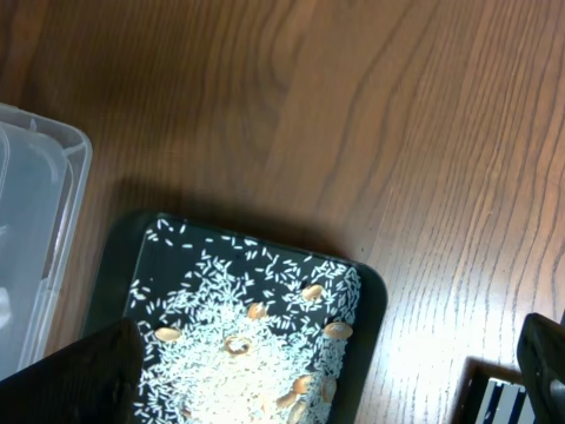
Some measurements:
- how far ahead along the gripper direction is the black tray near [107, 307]
Roughly is fine. Tell me briefly.
- Close to 15 cm.
- My fingers vs the black tray: how far apart, left to right? Roughly is fine. Tell me briefly.
- Just about 16 cm to the left.
